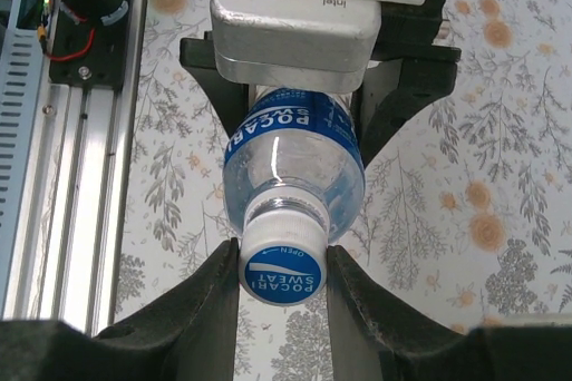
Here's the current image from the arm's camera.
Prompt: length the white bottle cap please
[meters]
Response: 0.041

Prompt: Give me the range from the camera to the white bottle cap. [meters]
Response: 0.136

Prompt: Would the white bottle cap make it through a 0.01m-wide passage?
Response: No

